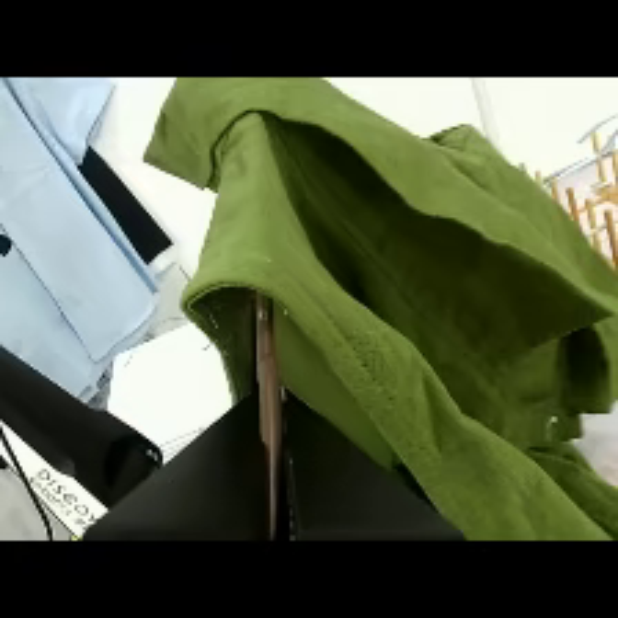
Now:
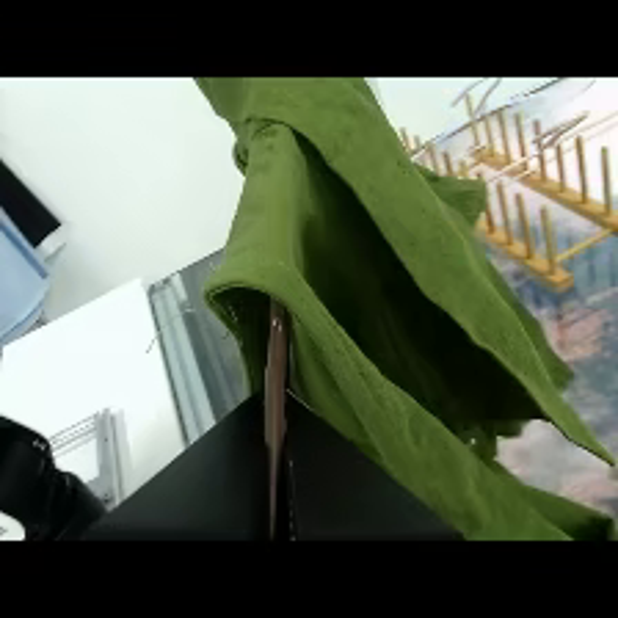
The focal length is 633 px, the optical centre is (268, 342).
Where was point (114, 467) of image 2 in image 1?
hidden
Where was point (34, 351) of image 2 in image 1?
[142, 364]
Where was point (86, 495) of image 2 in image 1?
hidden
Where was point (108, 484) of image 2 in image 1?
hidden
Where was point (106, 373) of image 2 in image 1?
[210, 388]
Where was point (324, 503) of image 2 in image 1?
on the gripper
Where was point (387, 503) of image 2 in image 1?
on the gripper
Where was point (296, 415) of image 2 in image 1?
on the gripper
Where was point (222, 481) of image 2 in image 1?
on the gripper
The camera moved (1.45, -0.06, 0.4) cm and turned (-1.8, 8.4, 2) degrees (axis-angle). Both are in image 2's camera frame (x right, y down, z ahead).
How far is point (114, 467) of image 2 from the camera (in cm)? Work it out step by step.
Match in image 1: hidden, so can't triangulate
Depth by eye ≈ 76.4 cm
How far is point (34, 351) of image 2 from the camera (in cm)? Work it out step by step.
Match in image 1: (142, 364)
Lens distortion: small
Corrected for the turn = (142, 364) rotated by (1.8, -8.4, -2) degrees = (43, 351)
Shift in x = 43 − 34 = 9 px, too small to triangulate
Depth by eye ≈ 110.7 cm
